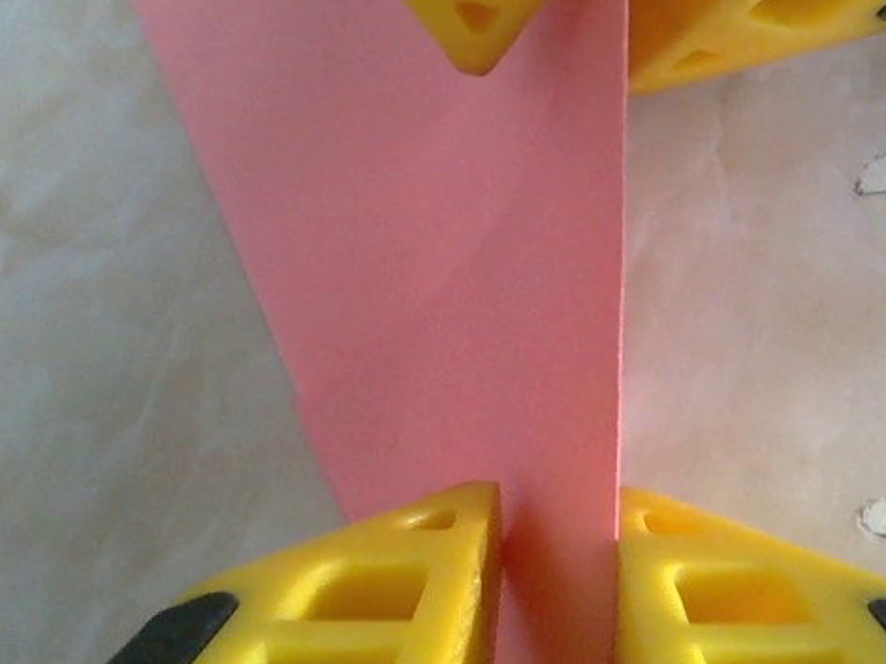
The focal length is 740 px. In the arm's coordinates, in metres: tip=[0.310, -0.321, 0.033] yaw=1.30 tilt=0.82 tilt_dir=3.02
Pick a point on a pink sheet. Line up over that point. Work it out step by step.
Pink sheet: at (426, 209)
Spot straight below the gripper: (550, 522)
Gap right in the image ≈ -0.022 m
Gap up in the image ≈ 0.048 m
Image right, in the arm's axes = (cos(yaw), sin(yaw)) = (cos(1.30), sin(1.30)) = (0.267, 0.964)
Image up, in the arm's axes = (-sin(yaw), cos(yaw)) = (-0.964, 0.267)
Move = gap right × image right + gap up × image up = -0.022 × (0.267, 0.964) + 0.048 × (-0.964, 0.267) = (-0.052, -0.008) m
New position = tip + move = (0.310, -0.321) + (-0.052, -0.008) = (0.258, -0.329) m
Distance to move = √((-0.052)² + (-0.008)²) = 0.053 m
Already lined up (within 0.02 m)? 0.053 ≥ 0.02, so no
